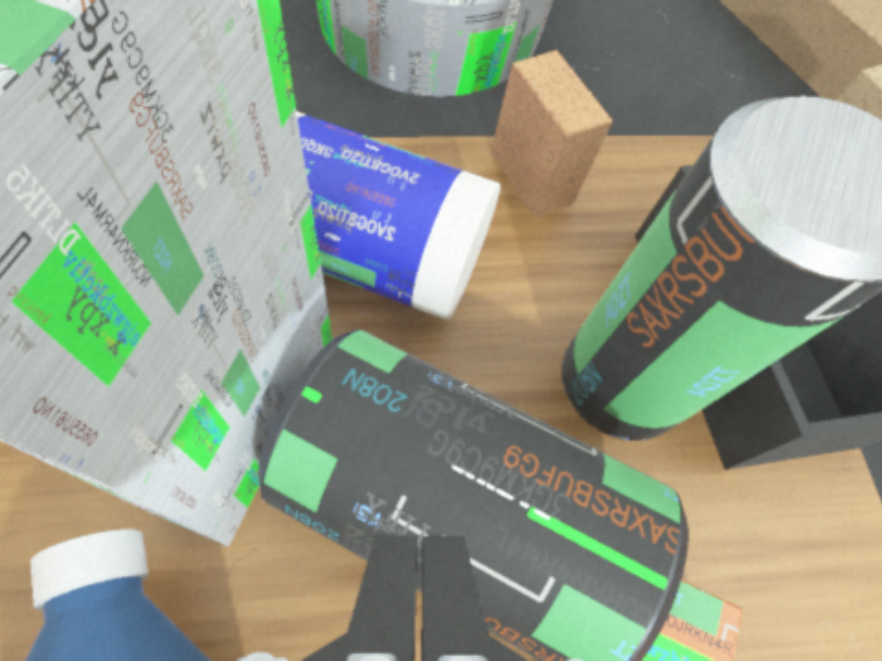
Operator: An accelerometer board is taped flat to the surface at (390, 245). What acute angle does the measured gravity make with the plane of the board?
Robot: About 41°.
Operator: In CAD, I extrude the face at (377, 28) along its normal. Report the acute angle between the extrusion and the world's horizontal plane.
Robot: About 3°.
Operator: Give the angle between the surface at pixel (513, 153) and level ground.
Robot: About 90°.
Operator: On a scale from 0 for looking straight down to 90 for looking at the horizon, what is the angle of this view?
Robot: About 27°.
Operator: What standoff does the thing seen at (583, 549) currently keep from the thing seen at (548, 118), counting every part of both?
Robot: About 4 inches.
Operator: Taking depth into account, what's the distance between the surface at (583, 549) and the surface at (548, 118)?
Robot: About 7 inches.
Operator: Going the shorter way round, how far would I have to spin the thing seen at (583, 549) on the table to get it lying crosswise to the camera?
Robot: About 27°.
